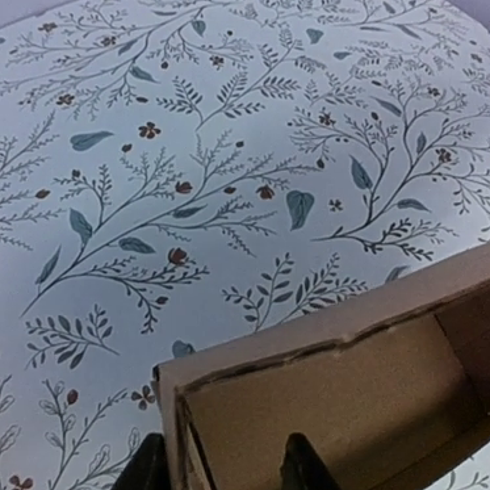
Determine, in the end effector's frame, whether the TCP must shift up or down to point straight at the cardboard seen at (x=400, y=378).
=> It's down in the gripper's frame.
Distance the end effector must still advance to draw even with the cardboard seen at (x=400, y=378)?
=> About 10.9cm, forward only.
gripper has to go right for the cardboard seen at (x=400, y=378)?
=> Yes
